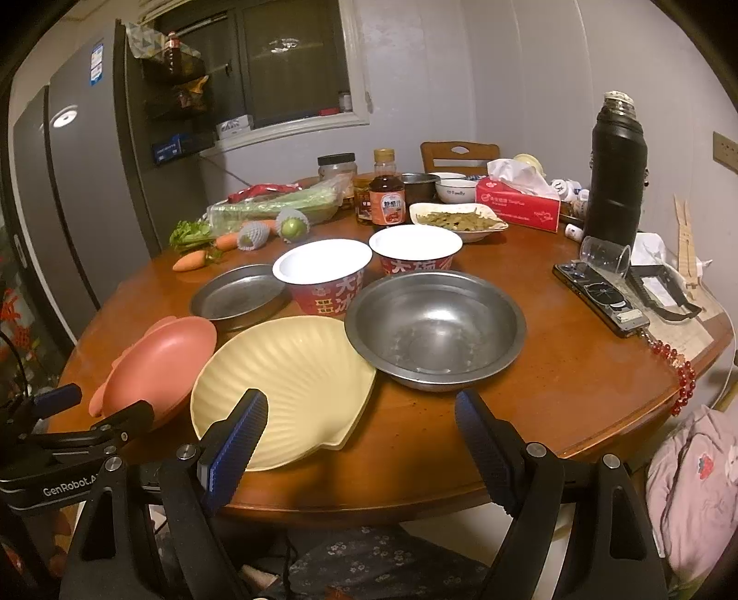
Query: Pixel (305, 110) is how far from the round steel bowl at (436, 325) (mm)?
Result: 1470 mm
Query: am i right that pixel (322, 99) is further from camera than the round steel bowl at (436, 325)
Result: yes
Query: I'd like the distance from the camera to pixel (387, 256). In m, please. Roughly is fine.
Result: 0.29 m
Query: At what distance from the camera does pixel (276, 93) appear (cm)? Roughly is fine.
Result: 111 cm
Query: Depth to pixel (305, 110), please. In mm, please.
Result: 1185 mm
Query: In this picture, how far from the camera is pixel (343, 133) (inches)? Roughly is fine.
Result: 50 in
